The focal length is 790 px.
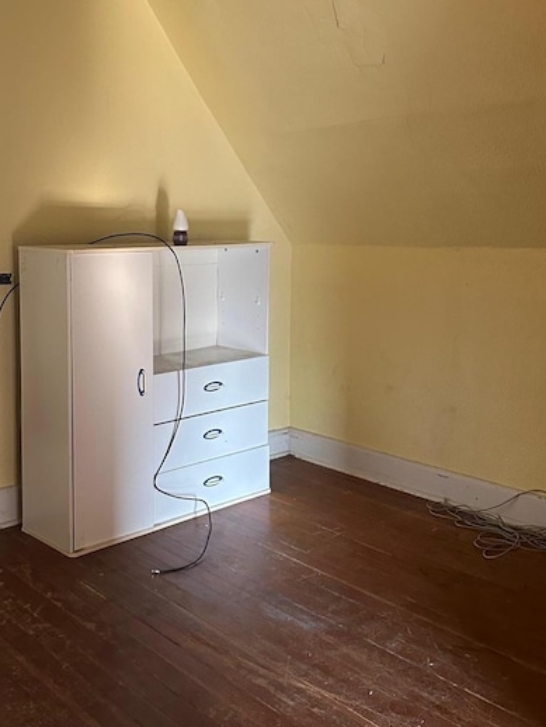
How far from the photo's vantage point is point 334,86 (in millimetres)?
3213

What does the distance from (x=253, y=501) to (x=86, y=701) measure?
1639 millimetres

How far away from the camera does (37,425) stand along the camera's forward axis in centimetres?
319

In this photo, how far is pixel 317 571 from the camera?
309 cm

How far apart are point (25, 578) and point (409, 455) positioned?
6.42ft

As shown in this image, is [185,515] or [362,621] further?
[185,515]

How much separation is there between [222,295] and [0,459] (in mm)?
1338

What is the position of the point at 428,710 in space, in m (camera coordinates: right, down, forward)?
(0.42, 0.95, 2.30)

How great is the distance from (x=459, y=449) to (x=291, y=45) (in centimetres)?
198

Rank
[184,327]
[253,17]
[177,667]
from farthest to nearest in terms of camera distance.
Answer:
[184,327]
[253,17]
[177,667]

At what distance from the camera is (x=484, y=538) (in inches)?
137

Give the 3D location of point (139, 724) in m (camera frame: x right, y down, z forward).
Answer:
(-0.36, 0.96, 2.15)

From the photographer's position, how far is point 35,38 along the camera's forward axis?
313cm

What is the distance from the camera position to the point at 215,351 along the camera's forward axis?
3.89m

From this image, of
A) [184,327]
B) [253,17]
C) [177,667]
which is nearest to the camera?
[177,667]

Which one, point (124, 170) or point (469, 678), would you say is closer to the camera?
point (469, 678)

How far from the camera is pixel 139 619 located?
8.71 feet

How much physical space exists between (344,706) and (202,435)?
148 centimetres

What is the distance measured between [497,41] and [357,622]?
200 centimetres

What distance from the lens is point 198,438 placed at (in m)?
3.51

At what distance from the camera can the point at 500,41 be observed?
263 centimetres

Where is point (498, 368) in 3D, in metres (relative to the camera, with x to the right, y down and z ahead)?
(1.00, 0.01, 3.60)
